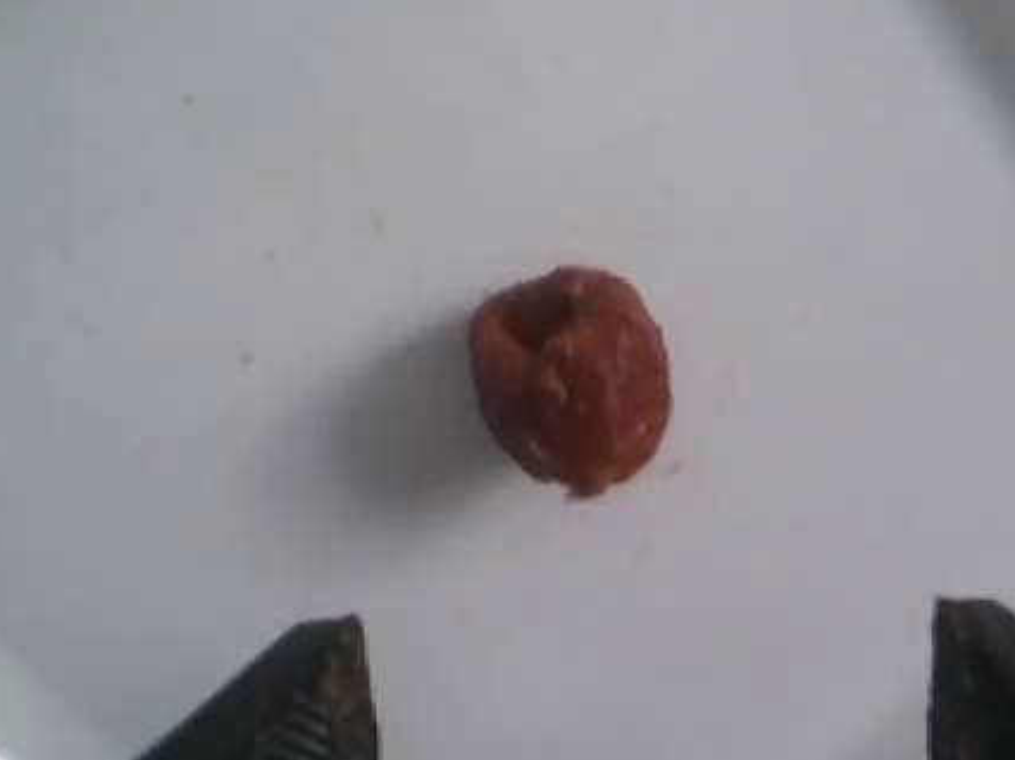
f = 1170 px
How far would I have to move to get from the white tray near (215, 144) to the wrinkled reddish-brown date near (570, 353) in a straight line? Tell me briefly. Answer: About 2.1 inches.
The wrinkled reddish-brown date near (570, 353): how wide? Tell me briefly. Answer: Something like 1.0 inches.
